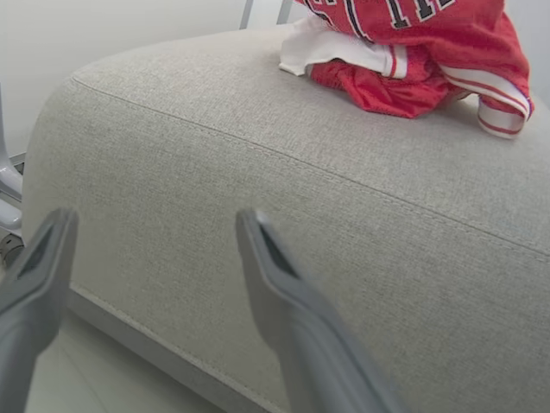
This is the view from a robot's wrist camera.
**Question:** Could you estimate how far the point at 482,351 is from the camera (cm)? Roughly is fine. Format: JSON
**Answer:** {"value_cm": 31}

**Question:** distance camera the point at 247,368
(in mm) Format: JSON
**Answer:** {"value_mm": 381}

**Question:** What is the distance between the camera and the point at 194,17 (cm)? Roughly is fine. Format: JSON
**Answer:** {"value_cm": 115}

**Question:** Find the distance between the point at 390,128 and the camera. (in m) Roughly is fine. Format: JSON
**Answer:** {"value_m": 0.37}

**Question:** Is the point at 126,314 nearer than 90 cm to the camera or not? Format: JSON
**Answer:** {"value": true}

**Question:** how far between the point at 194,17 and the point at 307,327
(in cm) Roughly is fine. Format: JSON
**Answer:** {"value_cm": 123}

